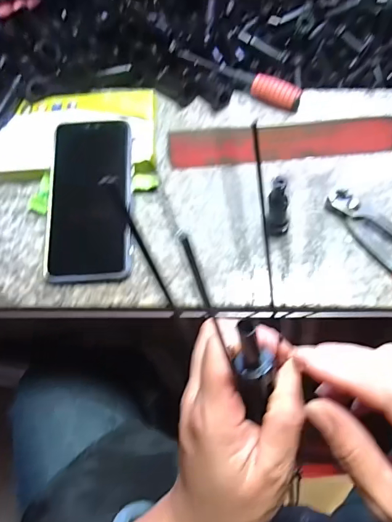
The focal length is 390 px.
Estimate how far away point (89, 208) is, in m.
0.355
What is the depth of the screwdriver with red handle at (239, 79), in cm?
42.9
